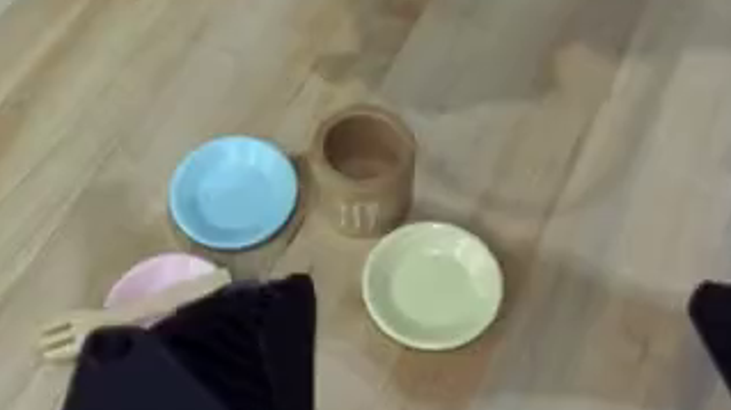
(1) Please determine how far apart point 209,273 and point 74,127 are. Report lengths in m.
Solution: about 0.152 m
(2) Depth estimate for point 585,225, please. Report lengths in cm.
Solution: about 51.0 cm
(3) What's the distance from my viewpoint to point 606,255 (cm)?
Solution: about 50.1 cm
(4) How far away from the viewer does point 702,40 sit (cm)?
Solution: about 57.7 cm
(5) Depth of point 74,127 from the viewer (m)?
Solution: about 0.548 m
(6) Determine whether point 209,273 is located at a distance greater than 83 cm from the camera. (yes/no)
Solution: no
